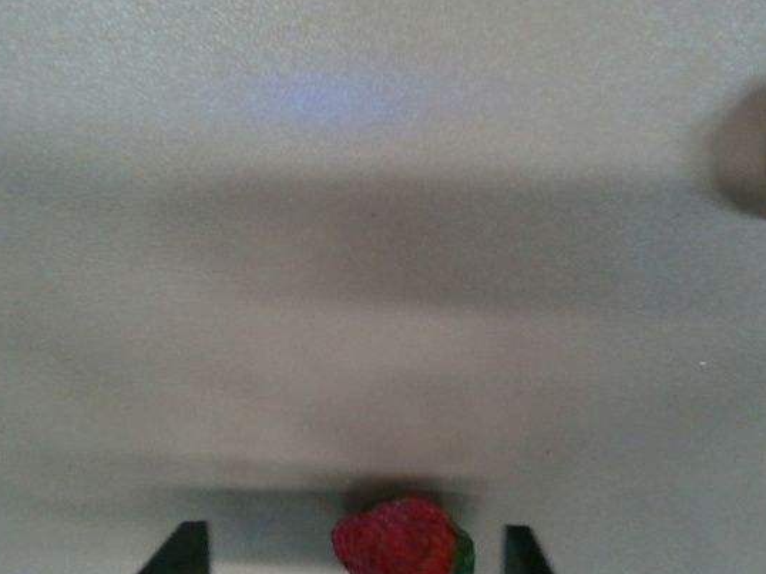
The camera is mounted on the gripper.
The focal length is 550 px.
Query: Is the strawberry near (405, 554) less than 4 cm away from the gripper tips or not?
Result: Yep.
